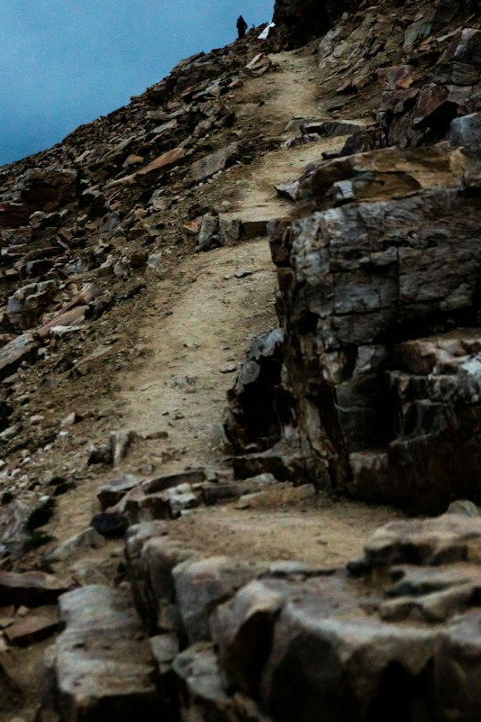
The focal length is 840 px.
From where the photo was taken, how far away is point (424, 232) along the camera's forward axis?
1085 centimetres

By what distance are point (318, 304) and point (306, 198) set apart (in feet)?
7.05

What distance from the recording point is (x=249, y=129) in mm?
31569

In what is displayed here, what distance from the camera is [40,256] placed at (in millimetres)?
31223

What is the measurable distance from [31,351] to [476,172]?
44.0 ft

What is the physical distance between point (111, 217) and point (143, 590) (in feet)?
74.8

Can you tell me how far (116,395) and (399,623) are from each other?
12.3 meters

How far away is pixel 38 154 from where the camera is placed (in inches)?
2062

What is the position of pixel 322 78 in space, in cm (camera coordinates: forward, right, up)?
(3659, 351, 1217)

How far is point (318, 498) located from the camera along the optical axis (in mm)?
10616

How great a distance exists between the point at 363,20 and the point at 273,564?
36702 millimetres

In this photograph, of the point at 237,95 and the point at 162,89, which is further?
the point at 162,89

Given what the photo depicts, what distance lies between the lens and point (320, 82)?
36.1 m

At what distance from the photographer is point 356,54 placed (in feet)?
119

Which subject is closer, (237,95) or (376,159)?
(376,159)

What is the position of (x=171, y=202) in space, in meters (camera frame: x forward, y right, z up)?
(27.35, -2.24, 5.13)

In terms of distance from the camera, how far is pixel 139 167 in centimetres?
3321

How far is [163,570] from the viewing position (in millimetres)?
7955

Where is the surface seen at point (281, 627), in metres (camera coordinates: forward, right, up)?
(5.71, 0.28, -1.82)

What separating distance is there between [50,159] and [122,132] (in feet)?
21.3

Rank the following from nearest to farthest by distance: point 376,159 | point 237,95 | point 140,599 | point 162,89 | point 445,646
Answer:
point 445,646, point 140,599, point 376,159, point 237,95, point 162,89

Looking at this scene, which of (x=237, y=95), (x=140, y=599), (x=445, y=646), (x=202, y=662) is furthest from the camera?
(x=237, y=95)

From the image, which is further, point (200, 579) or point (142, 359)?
point (142, 359)
